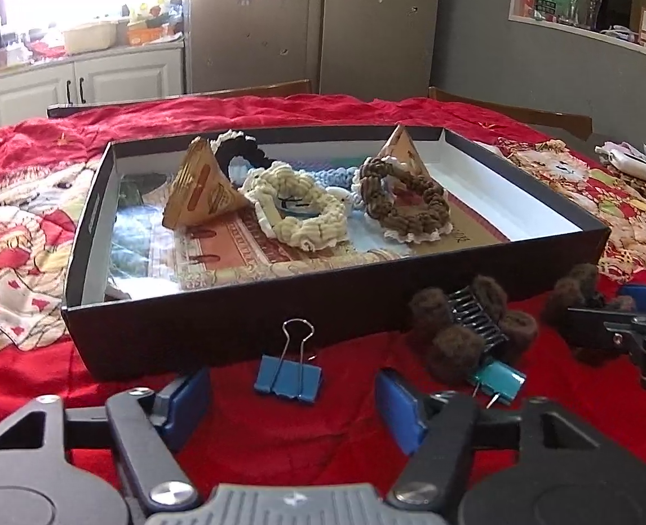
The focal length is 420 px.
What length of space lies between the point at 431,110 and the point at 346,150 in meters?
0.330

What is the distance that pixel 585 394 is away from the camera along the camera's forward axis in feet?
0.558

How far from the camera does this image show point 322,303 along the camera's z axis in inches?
6.90

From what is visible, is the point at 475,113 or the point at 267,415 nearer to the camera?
the point at 267,415

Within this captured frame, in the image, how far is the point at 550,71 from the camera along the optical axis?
1.059 m

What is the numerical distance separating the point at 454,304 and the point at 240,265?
0.116m

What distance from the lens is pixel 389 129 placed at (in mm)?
386

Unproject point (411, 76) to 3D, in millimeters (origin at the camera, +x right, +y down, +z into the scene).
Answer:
(350, -720, 1500)

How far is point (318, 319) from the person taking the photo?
7.05 inches

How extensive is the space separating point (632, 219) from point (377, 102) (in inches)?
16.50

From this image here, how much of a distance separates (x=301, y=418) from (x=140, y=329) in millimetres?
72

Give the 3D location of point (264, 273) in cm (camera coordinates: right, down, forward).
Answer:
(-3.2, 0.6, 22.5)

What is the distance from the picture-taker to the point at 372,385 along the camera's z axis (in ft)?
0.571

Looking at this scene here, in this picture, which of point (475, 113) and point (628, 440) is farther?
point (475, 113)

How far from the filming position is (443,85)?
5.086 ft

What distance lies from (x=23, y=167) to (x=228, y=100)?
0.967 feet

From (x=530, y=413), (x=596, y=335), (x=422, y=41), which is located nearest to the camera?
(x=530, y=413)

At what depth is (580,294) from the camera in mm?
200

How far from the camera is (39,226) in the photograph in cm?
26.1

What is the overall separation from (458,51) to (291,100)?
1162 millimetres

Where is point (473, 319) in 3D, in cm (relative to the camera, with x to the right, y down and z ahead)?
(6.9, 2.5, 18.1)

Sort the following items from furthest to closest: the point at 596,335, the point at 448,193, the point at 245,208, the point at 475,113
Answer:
the point at 475,113 > the point at 448,193 > the point at 245,208 > the point at 596,335
